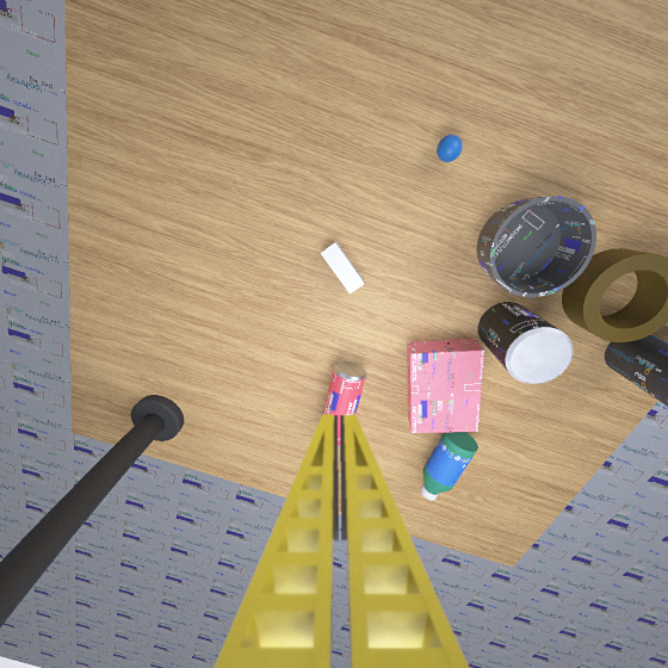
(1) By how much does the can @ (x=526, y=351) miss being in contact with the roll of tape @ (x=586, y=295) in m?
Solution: 0.045
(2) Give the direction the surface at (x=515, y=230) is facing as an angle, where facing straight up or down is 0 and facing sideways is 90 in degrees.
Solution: 0
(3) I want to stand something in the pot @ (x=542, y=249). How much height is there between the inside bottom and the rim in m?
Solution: 0.057
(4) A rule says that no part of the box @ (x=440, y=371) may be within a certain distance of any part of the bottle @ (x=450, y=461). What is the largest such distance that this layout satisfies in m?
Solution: 0.014
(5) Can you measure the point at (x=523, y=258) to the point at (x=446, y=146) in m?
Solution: 0.181
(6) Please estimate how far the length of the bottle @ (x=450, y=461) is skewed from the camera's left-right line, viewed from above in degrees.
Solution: 72
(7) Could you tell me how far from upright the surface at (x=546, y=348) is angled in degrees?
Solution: 90
